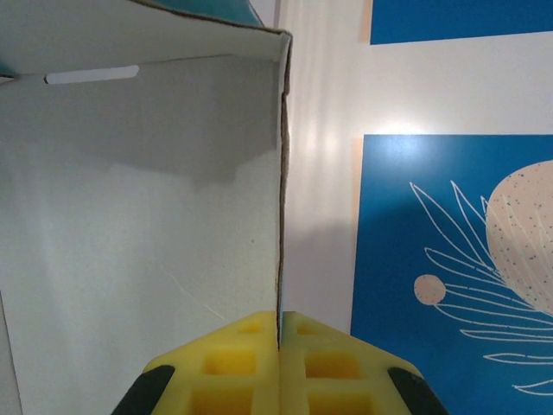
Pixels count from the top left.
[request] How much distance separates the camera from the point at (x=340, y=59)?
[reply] Approximately 463 mm.
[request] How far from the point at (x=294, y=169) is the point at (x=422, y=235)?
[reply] Approximately 183 mm.
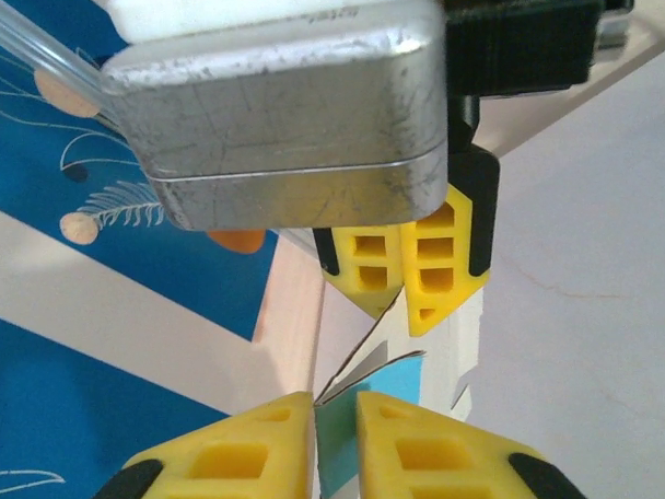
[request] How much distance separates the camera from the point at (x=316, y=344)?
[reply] Approximately 806 mm.
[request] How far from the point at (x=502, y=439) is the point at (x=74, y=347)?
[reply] Approximately 581 mm.
